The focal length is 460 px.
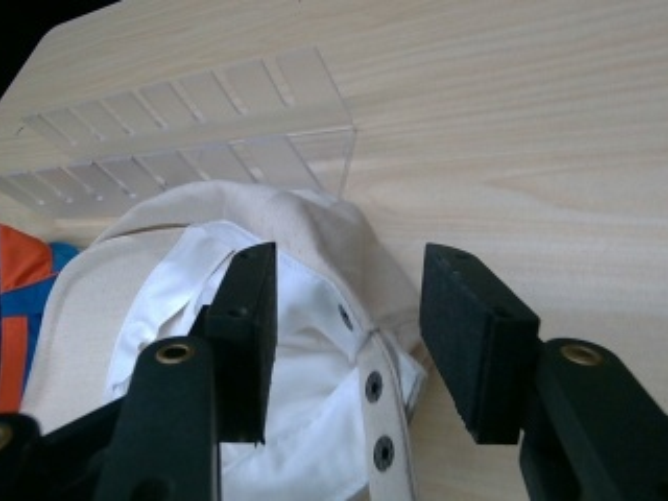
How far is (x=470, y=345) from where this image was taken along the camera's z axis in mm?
80

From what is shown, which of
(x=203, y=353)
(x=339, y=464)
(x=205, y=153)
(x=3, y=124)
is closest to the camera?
(x=203, y=353)

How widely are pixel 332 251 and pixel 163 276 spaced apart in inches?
5.71

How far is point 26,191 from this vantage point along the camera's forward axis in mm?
350

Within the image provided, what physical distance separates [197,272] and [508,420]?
0.222 meters

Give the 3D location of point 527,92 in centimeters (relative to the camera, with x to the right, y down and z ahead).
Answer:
(11.1, -9.1, 26.6)

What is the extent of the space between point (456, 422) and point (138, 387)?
0.170m

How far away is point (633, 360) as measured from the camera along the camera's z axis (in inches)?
7.35

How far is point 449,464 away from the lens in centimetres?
19.4

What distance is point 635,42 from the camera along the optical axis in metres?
0.253

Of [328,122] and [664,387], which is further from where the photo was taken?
[328,122]

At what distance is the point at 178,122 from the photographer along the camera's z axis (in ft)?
1.145

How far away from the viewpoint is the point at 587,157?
0.766ft

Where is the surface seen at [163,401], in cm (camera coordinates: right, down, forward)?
(-2.2, 2.0, 5.9)

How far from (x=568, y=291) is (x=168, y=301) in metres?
0.216

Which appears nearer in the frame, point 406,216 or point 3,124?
point 406,216

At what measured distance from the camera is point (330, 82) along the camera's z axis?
11.00 inches
